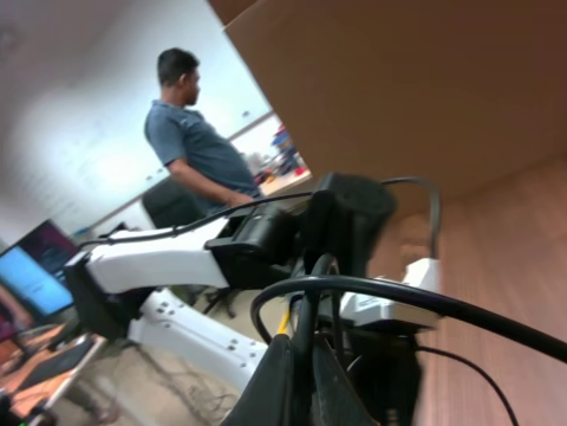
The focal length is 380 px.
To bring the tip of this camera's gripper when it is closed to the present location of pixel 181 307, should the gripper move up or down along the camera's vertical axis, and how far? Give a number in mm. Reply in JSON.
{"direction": "down", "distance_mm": 88}

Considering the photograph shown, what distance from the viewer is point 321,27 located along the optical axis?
789 millimetres

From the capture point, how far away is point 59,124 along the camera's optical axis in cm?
283.8

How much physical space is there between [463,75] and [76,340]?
1690mm

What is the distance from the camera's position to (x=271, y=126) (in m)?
2.588

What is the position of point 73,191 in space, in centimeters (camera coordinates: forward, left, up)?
(305.5, 162.8, 17.1)

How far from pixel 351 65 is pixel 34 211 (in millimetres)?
3185

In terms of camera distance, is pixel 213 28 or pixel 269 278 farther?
pixel 213 28

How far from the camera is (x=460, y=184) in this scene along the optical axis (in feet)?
2.833

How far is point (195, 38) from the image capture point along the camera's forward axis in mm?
2432

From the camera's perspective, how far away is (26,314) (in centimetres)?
177.8

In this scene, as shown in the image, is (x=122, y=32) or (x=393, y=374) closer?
(x=393, y=374)

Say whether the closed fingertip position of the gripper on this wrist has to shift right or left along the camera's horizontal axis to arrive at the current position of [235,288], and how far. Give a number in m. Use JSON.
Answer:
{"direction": "left", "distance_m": 0.050}

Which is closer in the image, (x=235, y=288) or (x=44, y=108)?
(x=235, y=288)

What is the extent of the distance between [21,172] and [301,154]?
291.7 cm

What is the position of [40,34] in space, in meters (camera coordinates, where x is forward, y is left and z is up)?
(2.573, 1.590, 1.169)

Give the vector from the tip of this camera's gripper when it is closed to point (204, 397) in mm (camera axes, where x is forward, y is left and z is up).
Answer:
(1784, 383, -858)

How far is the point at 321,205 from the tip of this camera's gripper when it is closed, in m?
0.231

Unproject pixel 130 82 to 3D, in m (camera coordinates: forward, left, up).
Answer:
(2.634, 1.030, 0.885)

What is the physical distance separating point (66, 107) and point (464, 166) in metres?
2.815

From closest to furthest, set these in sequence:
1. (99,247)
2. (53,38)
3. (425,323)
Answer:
1. (425,323)
2. (99,247)
3. (53,38)

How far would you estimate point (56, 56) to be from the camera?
262.4cm

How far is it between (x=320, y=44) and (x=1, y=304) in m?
1.840

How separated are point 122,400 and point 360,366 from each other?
1530 millimetres

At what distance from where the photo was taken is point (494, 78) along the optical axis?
742 millimetres

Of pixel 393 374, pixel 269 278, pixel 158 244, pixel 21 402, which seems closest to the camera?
pixel 393 374

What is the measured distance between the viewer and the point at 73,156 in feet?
9.619
